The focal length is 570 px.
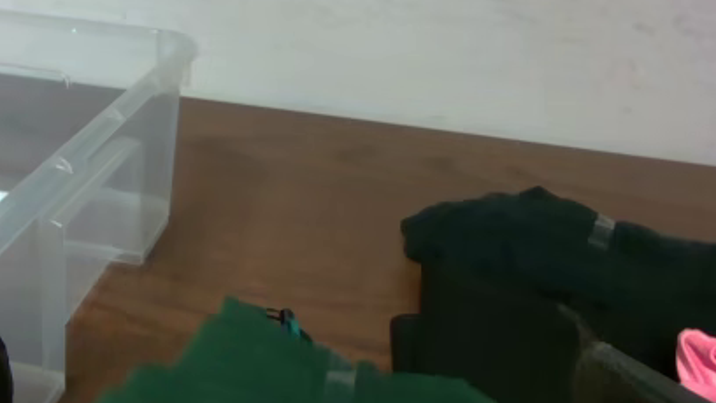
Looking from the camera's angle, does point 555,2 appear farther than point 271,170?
Yes

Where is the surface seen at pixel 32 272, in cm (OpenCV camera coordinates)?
(-12.3, 2.7, 20.3)

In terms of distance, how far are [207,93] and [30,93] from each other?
0.249 meters

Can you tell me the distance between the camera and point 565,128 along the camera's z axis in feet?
2.081

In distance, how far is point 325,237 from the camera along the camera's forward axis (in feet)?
1.409

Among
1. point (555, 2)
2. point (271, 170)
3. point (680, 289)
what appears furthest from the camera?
point (555, 2)

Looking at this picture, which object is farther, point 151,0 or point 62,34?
point 151,0

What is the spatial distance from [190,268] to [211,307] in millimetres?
41

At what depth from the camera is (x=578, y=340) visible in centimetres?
31.2

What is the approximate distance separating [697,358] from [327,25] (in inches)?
17.14

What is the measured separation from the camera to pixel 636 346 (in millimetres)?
328

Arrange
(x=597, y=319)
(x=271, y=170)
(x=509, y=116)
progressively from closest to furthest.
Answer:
(x=597, y=319)
(x=271, y=170)
(x=509, y=116)

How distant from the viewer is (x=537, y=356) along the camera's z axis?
298mm

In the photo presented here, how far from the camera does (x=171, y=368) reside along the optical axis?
0.775 feet

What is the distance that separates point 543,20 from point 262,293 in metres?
0.398

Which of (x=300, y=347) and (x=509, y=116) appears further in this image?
(x=509, y=116)

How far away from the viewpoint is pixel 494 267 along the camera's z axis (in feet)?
1.207

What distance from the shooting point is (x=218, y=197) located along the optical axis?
0.456 metres

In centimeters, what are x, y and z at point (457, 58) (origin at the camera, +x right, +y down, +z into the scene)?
(10.0, -14.8, 59.7)

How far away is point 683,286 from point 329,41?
38.2cm

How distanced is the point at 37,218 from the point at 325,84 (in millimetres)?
454

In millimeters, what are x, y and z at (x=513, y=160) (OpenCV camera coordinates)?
(152, -42, 588)

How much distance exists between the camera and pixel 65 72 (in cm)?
37.7
